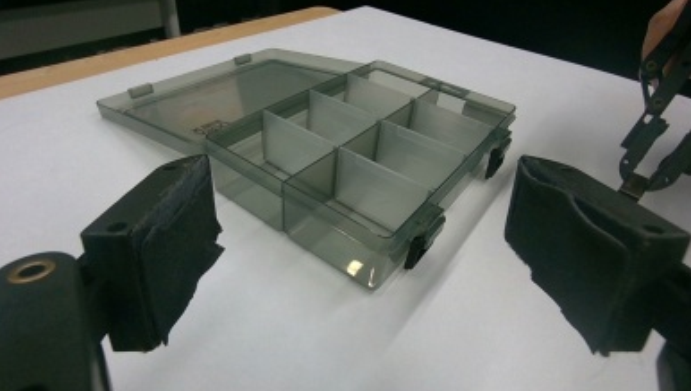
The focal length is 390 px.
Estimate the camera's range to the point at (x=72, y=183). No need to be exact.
243 millimeters
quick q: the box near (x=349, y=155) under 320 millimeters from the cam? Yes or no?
yes
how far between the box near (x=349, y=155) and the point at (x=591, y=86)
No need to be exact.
410 millimeters
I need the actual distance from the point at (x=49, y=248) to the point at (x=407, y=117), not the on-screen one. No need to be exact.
242 millimeters
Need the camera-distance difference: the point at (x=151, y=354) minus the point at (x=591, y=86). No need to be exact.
-320 millimeters
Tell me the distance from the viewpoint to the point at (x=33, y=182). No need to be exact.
240 millimeters
